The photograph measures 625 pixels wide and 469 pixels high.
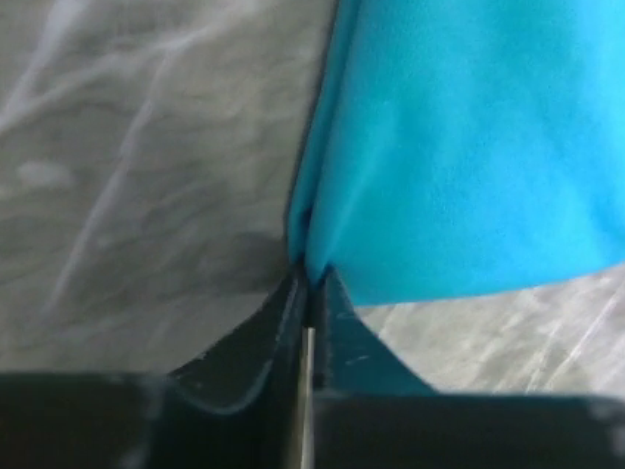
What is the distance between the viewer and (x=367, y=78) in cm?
12.7

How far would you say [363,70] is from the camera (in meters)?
0.126

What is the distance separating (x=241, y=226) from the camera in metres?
0.135

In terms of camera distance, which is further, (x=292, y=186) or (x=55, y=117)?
(x=292, y=186)

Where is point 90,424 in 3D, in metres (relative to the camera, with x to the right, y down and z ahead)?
(-0.012, 0.011, 0.033)

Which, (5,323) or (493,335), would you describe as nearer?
(5,323)

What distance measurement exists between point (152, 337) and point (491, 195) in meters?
0.098

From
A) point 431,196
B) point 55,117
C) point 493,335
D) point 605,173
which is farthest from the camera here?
point 493,335

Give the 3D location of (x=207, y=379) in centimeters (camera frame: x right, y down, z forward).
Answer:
(-1.4, 1.9, 7.8)

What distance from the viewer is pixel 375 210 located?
0.147 meters

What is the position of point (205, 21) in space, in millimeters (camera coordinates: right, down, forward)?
(-20, -40, 106)

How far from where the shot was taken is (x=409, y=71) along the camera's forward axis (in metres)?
0.130

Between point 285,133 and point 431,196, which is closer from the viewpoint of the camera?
point 285,133

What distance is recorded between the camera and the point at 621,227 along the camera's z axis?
0.199 m

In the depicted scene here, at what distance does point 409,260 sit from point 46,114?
0.326 feet

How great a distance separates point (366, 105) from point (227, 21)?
0.122 feet

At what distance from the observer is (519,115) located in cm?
15.1

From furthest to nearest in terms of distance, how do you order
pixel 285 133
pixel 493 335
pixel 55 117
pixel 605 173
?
pixel 493 335 → pixel 605 173 → pixel 285 133 → pixel 55 117

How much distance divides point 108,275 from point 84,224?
0.013 m

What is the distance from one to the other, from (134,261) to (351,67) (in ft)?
0.206

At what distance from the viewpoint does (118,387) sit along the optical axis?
0.114 feet

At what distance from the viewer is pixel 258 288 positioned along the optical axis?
0.148 meters
